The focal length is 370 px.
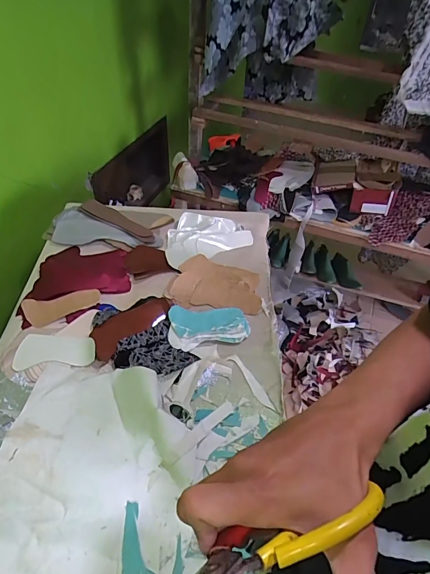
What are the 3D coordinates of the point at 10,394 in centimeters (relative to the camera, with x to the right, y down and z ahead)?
(-38.8, 20.4, 69.7)

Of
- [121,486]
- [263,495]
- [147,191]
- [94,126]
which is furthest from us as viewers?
[147,191]

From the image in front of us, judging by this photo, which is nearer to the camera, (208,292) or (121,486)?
(121,486)

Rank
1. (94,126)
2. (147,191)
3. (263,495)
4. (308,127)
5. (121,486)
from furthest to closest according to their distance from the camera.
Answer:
(147,191) > (94,126) > (308,127) > (121,486) > (263,495)

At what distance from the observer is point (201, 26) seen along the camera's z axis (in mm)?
1092

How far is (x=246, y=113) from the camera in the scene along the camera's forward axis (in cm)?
129.3

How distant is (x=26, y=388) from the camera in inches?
27.85

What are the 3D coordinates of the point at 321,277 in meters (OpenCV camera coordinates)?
(0.485, -0.043, 1.667)

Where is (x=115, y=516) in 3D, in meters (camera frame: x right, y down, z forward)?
(-0.155, 0.356, 0.572)

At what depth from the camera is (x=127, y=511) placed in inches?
22.72

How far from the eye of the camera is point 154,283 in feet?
2.935

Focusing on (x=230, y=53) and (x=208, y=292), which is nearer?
(x=208, y=292)

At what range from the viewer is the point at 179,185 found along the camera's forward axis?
1370mm

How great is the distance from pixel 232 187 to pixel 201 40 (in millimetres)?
493

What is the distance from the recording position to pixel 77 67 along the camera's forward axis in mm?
1364

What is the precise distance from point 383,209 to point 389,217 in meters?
0.034

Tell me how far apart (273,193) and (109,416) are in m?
0.935

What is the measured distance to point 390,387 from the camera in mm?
302

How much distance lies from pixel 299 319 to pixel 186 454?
1.266 meters

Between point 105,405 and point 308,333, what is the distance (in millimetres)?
1257

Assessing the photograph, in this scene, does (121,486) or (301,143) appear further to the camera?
(301,143)

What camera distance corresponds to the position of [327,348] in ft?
5.648

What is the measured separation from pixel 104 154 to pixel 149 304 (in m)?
1.013
